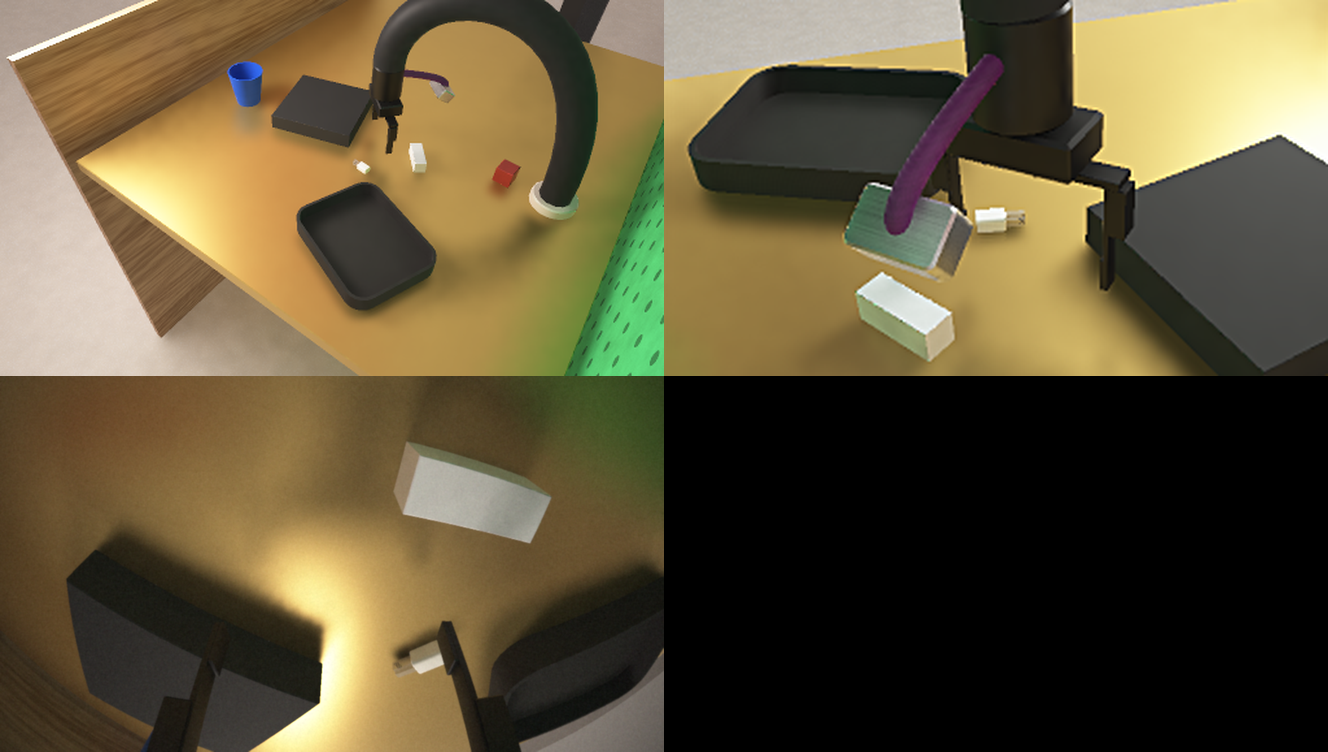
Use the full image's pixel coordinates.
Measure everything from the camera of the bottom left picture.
How much farther away does the plug at (x=419, y=660) sit than the block at (x=468, y=494)?
Answer: The depth of the plug at (x=419, y=660) minus the depth of the block at (x=468, y=494) comes out to 8.0 cm.
Depth estimate for the tray at (x=585, y=673), please.
Answer: The camera sees the tray at (x=585, y=673) at a depth of 22.4 cm.
How far away from the viewer does pixel (x=279, y=623) sit?
Answer: The distance between the lens and pixel (x=279, y=623) is 18.5 cm.
Which is the far one, the box at (x=165, y=652) or pixel (x=169, y=408)?
Answer: Ranking the box at (x=165, y=652) and pixel (x=169, y=408) by depth, the farther comes out as the box at (x=165, y=652).
